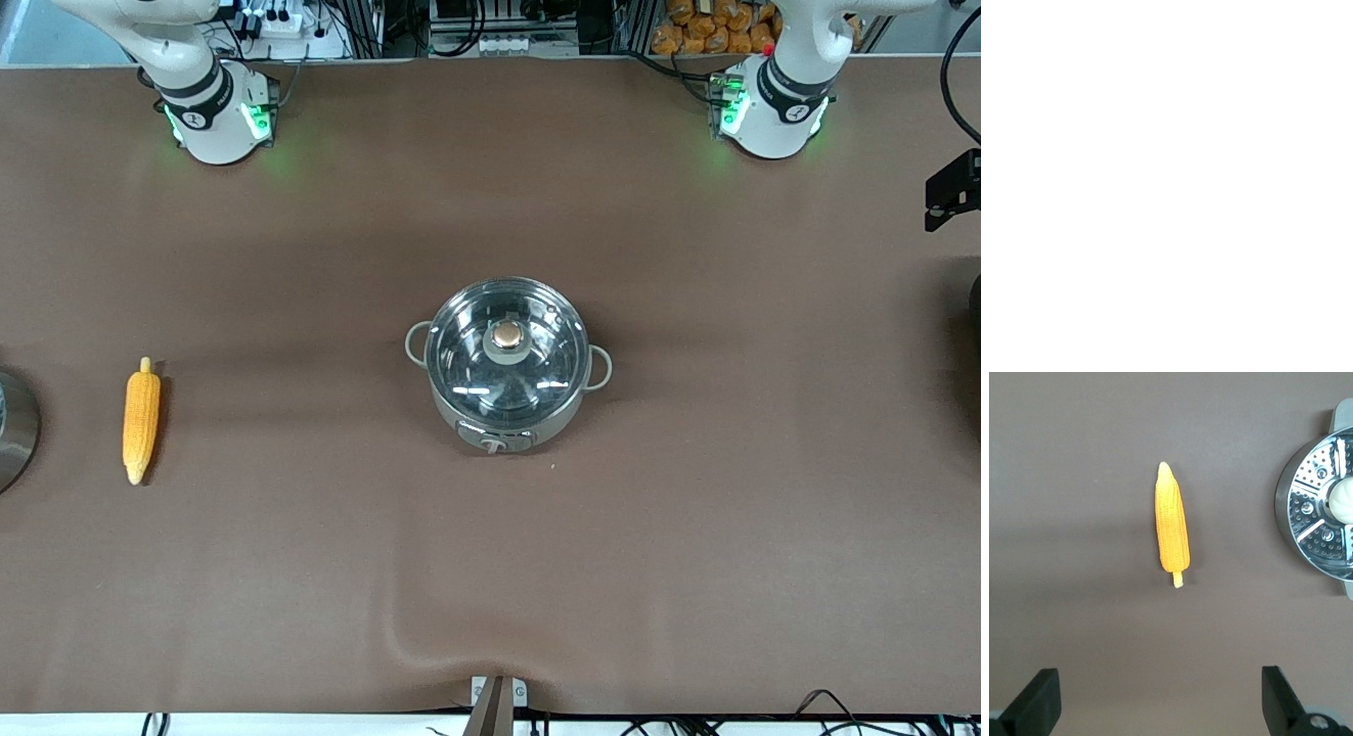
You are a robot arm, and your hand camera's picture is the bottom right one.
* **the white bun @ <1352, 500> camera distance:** 525 mm.
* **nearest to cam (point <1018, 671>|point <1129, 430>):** Point <1129, 430>.
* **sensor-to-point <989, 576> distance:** 626 mm.
